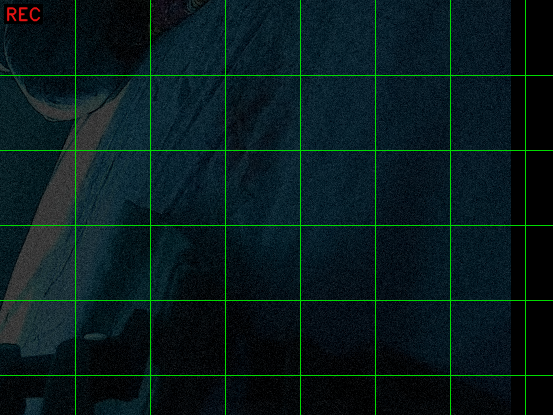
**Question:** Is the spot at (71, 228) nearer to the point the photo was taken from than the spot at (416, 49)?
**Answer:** no

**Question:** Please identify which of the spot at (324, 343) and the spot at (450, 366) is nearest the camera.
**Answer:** spot at (450, 366)

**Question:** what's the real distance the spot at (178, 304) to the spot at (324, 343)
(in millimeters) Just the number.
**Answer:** 46

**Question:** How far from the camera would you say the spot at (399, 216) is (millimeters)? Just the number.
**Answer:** 114

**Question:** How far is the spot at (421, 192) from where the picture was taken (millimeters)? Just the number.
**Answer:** 111

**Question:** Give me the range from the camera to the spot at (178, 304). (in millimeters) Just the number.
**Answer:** 127

